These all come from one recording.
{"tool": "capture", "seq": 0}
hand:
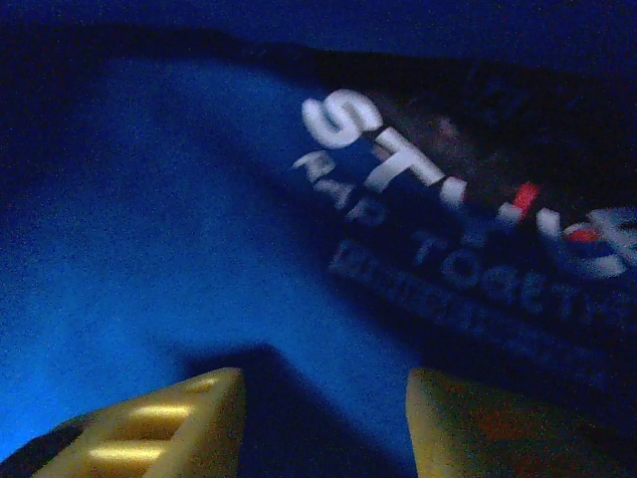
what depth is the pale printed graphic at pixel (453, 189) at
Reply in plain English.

Somewhere near 15.0 centimetres.

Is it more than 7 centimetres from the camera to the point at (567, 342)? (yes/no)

Yes

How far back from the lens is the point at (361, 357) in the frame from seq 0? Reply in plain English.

Close to 11.4 centimetres.

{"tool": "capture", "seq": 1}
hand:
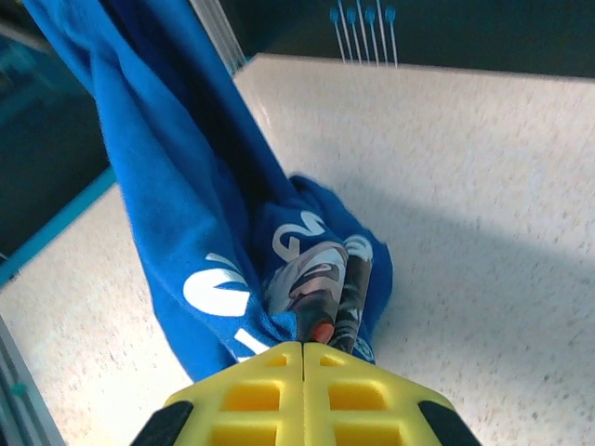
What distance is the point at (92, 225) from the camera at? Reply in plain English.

Estimated at 63.2 centimetres.

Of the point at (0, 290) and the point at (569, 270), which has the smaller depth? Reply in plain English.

It's the point at (569, 270).

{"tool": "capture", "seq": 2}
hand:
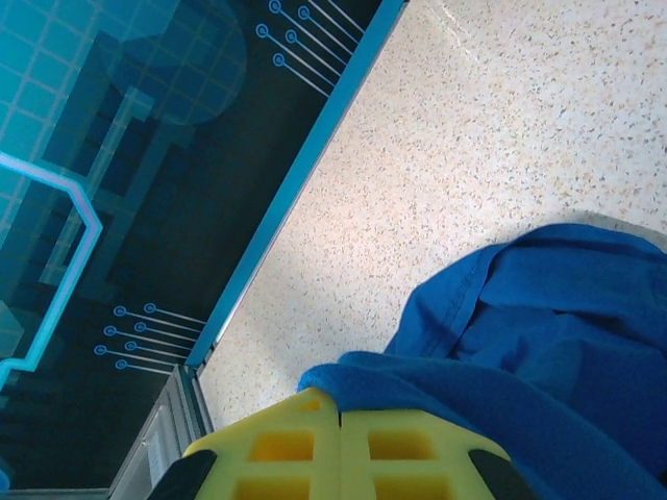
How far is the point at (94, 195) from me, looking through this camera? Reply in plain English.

I'd say 54.6 centimetres.

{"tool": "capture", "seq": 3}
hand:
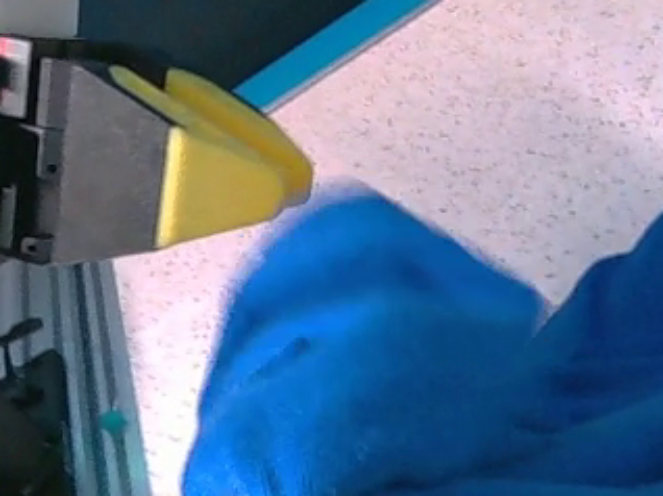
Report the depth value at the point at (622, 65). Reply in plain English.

Somewhere near 52.0 centimetres.

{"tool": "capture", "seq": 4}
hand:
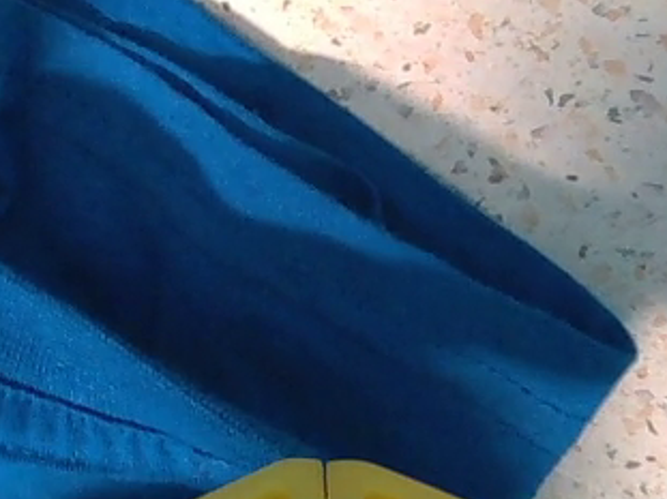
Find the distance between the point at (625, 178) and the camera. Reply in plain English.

Its depth is about 12.1 centimetres.

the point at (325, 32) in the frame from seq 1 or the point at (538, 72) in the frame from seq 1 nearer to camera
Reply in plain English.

That would be the point at (538, 72) in the frame from seq 1.

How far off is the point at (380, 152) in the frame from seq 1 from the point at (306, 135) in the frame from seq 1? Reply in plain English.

Somewhere around 13.6 centimetres.

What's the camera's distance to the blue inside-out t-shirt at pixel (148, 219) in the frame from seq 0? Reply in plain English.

About 12.5 centimetres from the camera.

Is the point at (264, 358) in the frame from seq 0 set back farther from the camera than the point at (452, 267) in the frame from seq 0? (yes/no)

No

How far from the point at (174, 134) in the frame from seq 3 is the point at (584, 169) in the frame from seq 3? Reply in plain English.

Somewhere around 32.3 centimetres.

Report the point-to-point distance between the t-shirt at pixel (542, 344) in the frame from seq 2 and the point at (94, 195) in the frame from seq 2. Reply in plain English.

Somewhere around 55.8 centimetres.

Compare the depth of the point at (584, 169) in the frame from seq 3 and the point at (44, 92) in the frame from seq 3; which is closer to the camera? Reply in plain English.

The point at (44, 92) in the frame from seq 3 sits closer.

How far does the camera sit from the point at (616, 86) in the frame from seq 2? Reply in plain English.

Maybe 29.0 centimetres.

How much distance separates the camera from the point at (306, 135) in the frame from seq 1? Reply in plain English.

Close to 58.1 centimetres.

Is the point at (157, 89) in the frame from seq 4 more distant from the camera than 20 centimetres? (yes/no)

No

